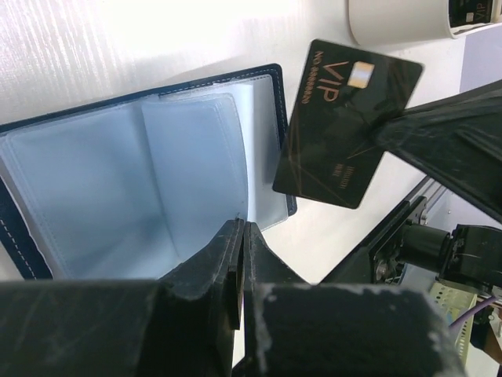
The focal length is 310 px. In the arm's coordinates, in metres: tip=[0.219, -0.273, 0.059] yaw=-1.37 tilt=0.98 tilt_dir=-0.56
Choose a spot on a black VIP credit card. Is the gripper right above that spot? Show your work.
Black VIP credit card: pixel (354, 89)
Going straight down, the gripper lands at: (193, 206)
Offset right in the picture ≈ 0.048 m
Offset up in the picture ≈ 0.064 m
Picture right, in the arm's axes = (cos(yaw), sin(yaw)) = (cos(-1.37), sin(-1.37)) = (0.199, -0.980)
Picture up, in the arm's axes = (-sin(yaw), cos(yaw)) = (0.980, 0.199)
Move = offset right × picture right + offset up × picture up = 0.048 × (0.199, -0.980) + 0.064 × (0.980, 0.199) = (0.072, -0.034) m
New position = tip + move = (0.219, -0.273) + (0.072, -0.034) = (0.291, -0.307) m
Distance to move = √(0.072² + (-0.034)²) = 0.080 m
Lined up (within 0.02 m)? 0.080 ≥ 0.02, so no
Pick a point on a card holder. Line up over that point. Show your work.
Card holder: pixel (119, 186)
Going straight down, the gripper lands at: (193, 206)
Offset right in the picture ≈ -0.042 m
Offset up in the picture ≈ 0.019 m
Picture right, in the arm's axes = (cos(yaw), sin(yaw)) = (cos(-1.37), sin(-1.37)) = (0.199, -0.980)
Picture up, in the arm's axes = (-sin(yaw), cos(yaw)) = (0.980, 0.199)
Move = offset right × picture right + offset up × picture up = -0.042 × (0.199, -0.980) + 0.019 × (0.980, 0.199) = (0.010, 0.045) m
New position = tip + move = (0.219, -0.273) + (0.010, 0.045) = (0.229, -0.228) m
Distance to move = √(0.010² + 0.045²) = 0.046 m
Lined up before moving (within 0.02 m)? 0.046 ≥ 0.02, so no
